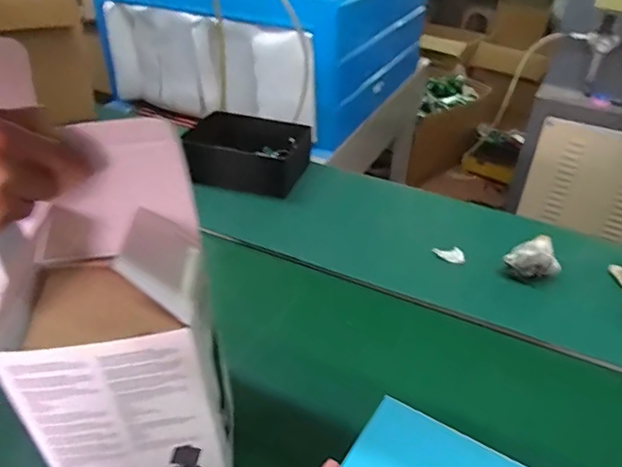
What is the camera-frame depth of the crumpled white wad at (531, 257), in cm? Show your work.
Edges: (504, 267), (553, 249)
True size parallel to the image plane ≈ 8.6 cm
Size in pixels = √((553 − 504)² + (267 − 249)²) = 52 px
Focal length ≈ 510 px
Depth = focal length × true size / size in pixels = 510 × 8.6 / 52 = 84.3 cm
